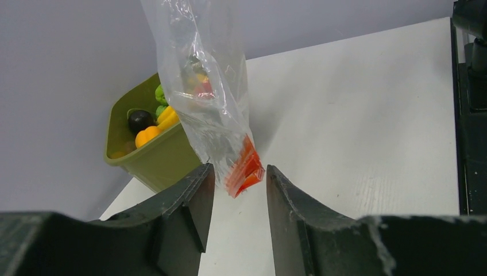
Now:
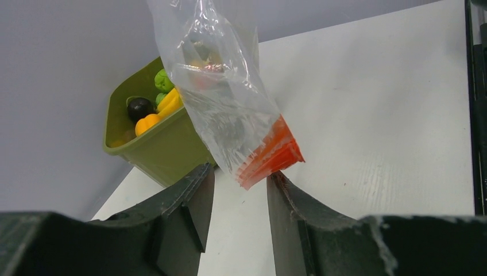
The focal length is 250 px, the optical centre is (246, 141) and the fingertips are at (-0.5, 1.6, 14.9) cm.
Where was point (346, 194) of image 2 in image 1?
[339, 205]
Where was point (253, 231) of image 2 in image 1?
[250, 241]
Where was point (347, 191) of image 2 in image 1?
[340, 203]
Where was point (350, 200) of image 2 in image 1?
[343, 211]
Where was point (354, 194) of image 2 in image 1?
[347, 205]
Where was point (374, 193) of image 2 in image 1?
[366, 204]
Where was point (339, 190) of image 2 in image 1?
[332, 201]
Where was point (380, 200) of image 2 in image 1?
[371, 211]
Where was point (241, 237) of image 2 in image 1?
[238, 247]
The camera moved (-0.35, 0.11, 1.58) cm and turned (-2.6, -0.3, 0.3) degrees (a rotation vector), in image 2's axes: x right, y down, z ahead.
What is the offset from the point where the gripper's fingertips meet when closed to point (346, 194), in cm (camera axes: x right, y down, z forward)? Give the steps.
Match in image 1: (339, 205)
Lens distortion: small
Without the rotation = (339, 205) rotated by (2.6, 0.3, -0.3) degrees = (340, 193)
Disparity in x = 340 - 346 = -6 px, too small to triangulate
Estimated depth ~ 35.7 cm
Right of the camera ~ 14.4 cm
Down from the camera ~ 7.7 cm
From the fingertips = (right, down, depth) - fingertips = (14.4, 7.7, 35.7) - (-0.5, 1.6, 14.9) = (14.9, 6.1, 20.8) cm
Between the fingers? no
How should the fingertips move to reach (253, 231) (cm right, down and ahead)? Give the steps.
Match in image 1: (250, 241)
Lens distortion: small
Without the rotation = (250, 241) rotated by (2.6, 0.3, -0.3) degrees = (252, 228)
Disparity in y = 228 - 231 = -3 px, too small to triangulate
Estimated depth ~ 38.3 cm
Right of the camera = (x - centre x) * depth / focal length = (253 - 246) * 38.3 / 250 = 1.1 cm
Down from the camera = (y - centre y) * depth / focal length = (231 - 141) * 38.3 / 250 = 13.8 cm
From the fingertips = (right, down, depth) - fingertips = (1.1, 13.8, 38.3) - (-0.5, 1.6, 14.9) = (1.6, 12.2, 23.4) cm
Between the fingers? no
